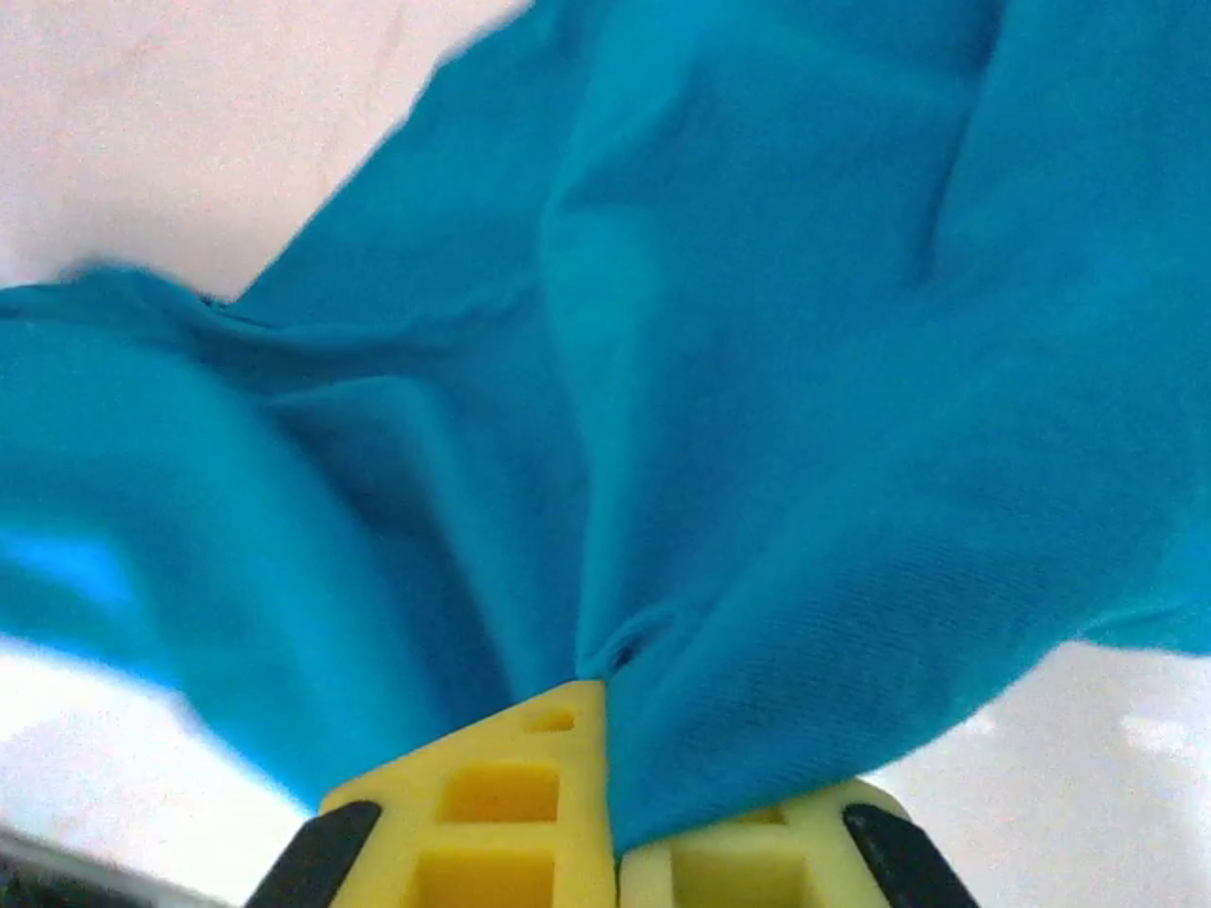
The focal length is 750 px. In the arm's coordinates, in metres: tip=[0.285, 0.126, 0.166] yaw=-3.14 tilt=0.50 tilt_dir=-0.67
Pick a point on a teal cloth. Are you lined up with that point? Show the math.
Teal cloth: pixel (738, 367)
Spot straight below the gripper: (801, 488)
Gap right in the picture ≈ -0.015 m
Gap up in the picture ≈ 0.038 m
Picture right, in the arm's axes = (cos(yaw), sin(yaw)) = (cos(-3.14), sin(-3.14)) = (-1.000, -0.002)
Picture up, in the arm's axes = (-sin(yaw), cos(yaw)) = (0.002, -1.000)
Move = gap right × picture right + gap up × picture up = -0.015 × (-1.000, -0.002) + 0.038 × (0.002, -1.000) = (0.015, -0.038) m
Goal = tip + move = (0.285, 0.126) + (0.015, -0.038) = (0.300, 0.088) m
Length of the move = √(0.015² + (-0.038)²) = 0.041 m
Lined up (within 0.02 m)? 0.041 ≥ 0.02, so no
